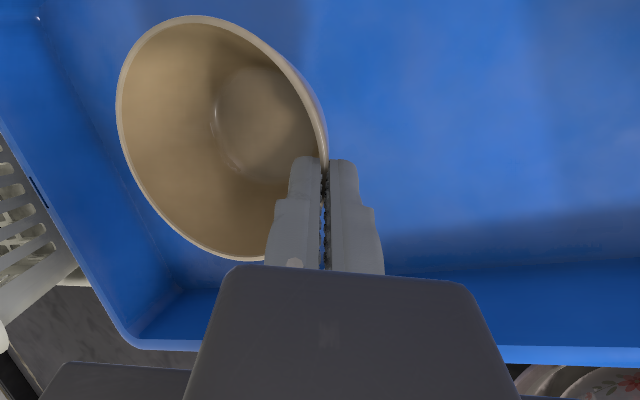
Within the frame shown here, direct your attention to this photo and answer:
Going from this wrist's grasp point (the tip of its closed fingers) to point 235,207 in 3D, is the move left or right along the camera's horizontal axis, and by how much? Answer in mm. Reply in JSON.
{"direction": "left", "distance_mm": 47}

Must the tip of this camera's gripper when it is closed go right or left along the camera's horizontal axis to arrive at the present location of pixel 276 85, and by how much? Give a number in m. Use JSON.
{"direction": "left", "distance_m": 0.023}

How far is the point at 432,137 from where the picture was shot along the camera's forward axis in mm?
242

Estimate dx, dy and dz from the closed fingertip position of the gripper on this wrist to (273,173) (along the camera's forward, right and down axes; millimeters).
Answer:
(58, -27, -5)

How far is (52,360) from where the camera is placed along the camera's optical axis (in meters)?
0.62

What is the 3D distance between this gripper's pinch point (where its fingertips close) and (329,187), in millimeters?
25

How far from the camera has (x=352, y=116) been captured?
0.26 meters

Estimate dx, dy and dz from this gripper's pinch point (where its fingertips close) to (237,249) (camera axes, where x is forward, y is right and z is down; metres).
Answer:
(0.033, -0.042, 0.034)

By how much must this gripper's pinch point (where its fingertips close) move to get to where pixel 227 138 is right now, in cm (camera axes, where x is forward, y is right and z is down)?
(6.1, -5.3, -2.5)

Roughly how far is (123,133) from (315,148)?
9.3 cm

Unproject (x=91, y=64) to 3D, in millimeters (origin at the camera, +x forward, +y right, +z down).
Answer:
(330, -185, -110)

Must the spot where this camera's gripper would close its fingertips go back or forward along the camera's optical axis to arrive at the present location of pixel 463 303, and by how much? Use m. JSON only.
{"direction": "back", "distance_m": 0.121}

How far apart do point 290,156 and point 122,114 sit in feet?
0.27

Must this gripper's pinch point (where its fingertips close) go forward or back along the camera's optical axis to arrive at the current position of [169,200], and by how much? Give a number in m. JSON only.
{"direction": "forward", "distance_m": 0.043}

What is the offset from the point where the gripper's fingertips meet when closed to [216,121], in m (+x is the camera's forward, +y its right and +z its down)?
(0.058, -0.059, -0.034)

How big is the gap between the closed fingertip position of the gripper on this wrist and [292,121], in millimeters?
53

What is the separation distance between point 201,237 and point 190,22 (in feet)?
0.33

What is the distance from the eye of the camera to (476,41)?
8.36 inches

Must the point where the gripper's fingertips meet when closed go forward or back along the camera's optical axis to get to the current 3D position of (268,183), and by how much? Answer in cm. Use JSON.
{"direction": "forward", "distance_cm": 5.9}

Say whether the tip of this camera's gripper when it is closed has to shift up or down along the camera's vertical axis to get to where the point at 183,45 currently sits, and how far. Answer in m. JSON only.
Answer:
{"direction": "up", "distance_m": 0.058}
